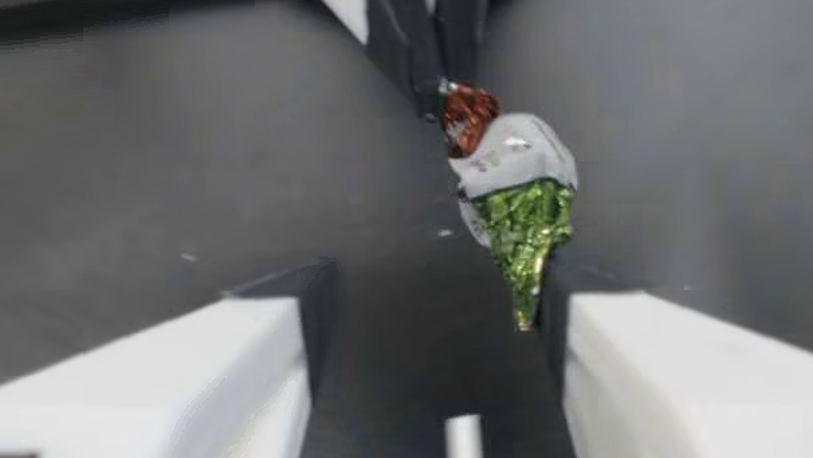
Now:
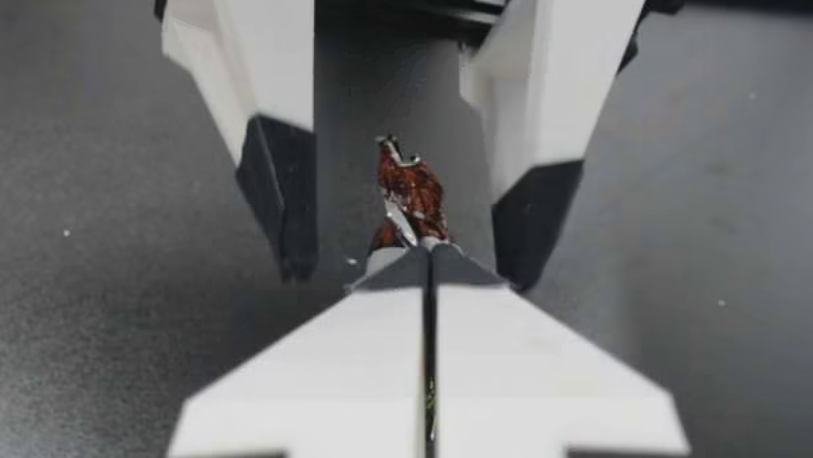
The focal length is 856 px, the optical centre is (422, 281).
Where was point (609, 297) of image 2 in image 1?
[694, 219]
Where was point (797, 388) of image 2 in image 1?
out of view
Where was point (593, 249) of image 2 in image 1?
[671, 177]
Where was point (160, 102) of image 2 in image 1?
[247, 127]
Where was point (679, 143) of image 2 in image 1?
[744, 61]
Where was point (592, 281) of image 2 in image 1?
[674, 207]
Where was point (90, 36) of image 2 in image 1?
[178, 83]
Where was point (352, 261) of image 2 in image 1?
[441, 232]
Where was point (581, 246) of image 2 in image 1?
[659, 177]
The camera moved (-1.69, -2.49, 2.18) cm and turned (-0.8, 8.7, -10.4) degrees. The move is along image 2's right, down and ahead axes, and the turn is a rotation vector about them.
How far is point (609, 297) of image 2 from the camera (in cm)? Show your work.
Same point in image 1: (694, 219)
Lens distortion: small
With the camera's turn undone = (694, 219) rotated by (0.8, -8.7, 10.4) degrees = (565, 246)
Shift in y = 246 - 297 = -51 px
Pixels from centre = 246 - 281 = -35 px
Depth = (focal length * move down - pixels from centre * move ahead) / shift = (856 * (-2.49) - (-35) * 2.18) / (-51) = (-2131.44 - (-76.3)) / (-51) = -2055.14 / (-51) = 40.3 cm
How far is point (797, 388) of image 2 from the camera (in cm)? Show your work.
Same point in image 1: out of view, so can't triangulate
Estimated depth ≈ 38.8 cm
